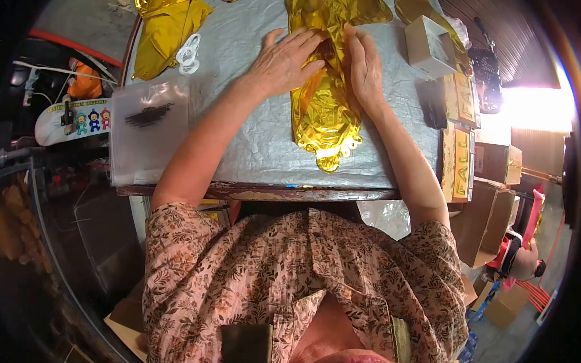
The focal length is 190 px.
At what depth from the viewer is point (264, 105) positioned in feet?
1.029

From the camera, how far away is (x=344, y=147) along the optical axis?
1.100 feet

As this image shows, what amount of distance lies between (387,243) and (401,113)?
259mm

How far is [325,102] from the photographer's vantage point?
319mm

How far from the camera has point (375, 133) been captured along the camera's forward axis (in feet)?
1.100

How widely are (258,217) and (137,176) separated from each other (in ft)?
0.908

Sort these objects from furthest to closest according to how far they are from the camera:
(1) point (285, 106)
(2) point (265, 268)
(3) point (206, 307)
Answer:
(1) point (285, 106) > (2) point (265, 268) > (3) point (206, 307)

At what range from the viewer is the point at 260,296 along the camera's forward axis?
19.2 centimetres

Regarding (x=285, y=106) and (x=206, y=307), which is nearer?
(x=206, y=307)

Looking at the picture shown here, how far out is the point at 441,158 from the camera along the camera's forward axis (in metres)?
0.345

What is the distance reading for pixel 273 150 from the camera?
1.074ft

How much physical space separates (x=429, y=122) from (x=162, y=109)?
0.557 metres

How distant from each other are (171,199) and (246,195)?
12.9 cm

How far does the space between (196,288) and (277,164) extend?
0.767 feet

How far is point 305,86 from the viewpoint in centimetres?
31.6

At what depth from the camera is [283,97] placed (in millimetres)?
316

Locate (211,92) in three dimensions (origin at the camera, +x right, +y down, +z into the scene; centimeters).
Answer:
(-14.0, -16.0, 29.8)

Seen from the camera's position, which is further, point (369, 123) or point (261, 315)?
point (369, 123)

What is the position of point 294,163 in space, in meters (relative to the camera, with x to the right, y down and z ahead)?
(0.006, -0.031, 0.333)

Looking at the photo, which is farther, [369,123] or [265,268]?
[369,123]

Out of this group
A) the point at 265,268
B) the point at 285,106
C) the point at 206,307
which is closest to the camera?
the point at 206,307

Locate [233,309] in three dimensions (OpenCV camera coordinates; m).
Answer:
(-0.059, 0.139, 0.167)

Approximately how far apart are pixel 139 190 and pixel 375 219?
1255 mm
